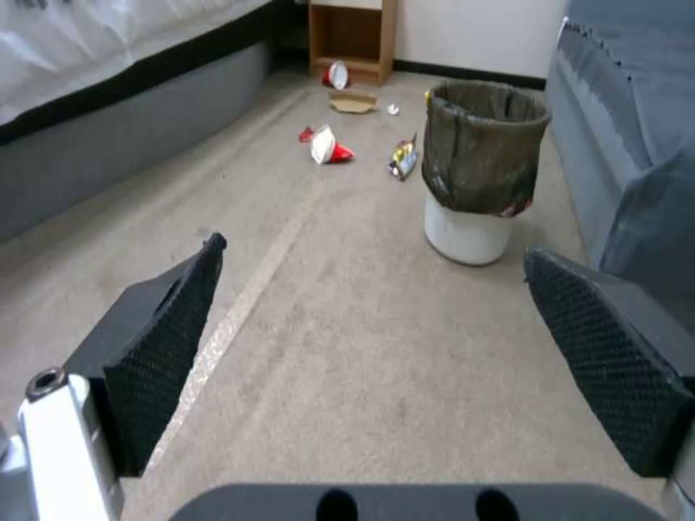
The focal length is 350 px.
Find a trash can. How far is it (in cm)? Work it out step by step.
Position in the image: (486, 125)
Edges: (422, 167), (536, 178)
Apparent size = √((536 − 422)² + (178 − 167)²) = 115 px
Actual size ≈ 23.9 cm
Depth = focal length × actual size / apparent size = 350 × 23.9 / 115 = 72.7 cm
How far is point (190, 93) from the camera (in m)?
1.183
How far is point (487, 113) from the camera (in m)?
0.866
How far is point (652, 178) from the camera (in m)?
0.550
